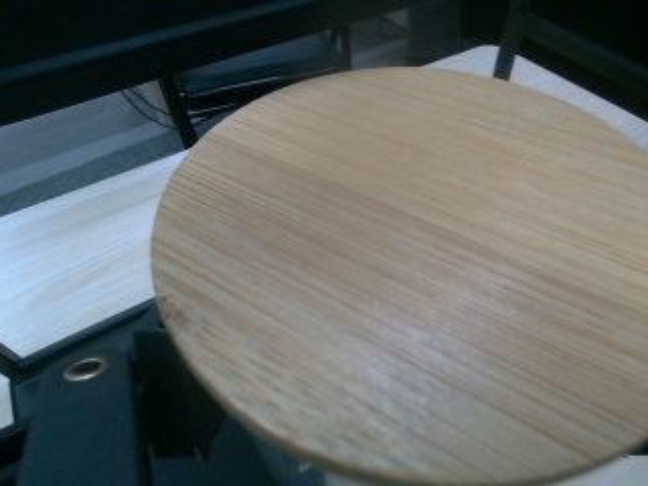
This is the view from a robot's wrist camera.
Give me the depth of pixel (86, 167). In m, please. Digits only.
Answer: 1.538
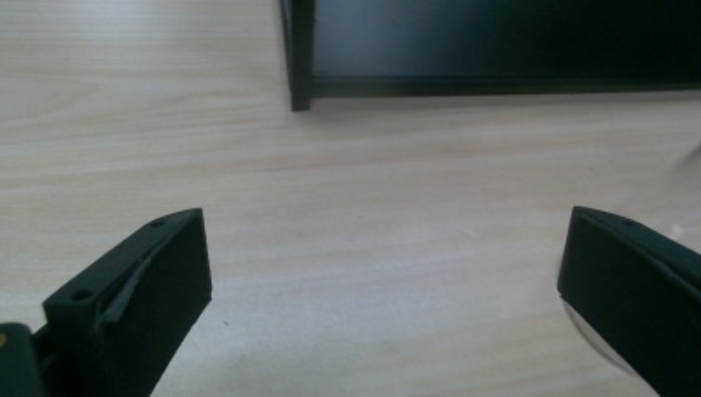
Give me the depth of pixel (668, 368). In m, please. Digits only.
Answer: 0.066
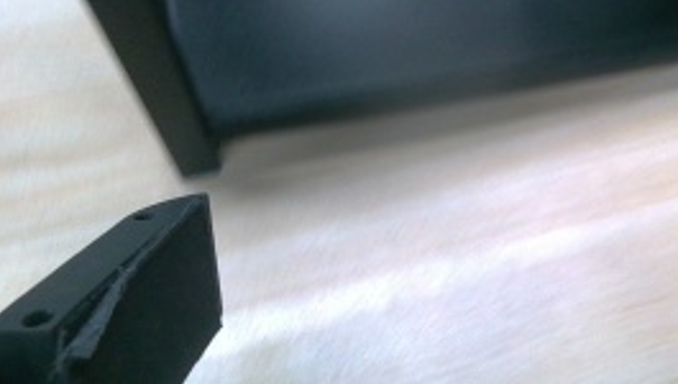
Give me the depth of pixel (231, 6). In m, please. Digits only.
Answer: 0.171
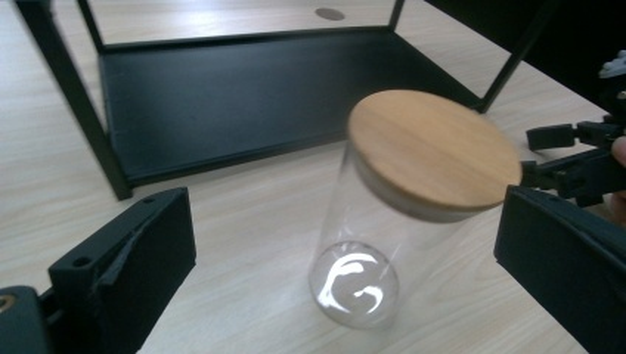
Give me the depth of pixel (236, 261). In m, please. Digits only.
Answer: 0.214
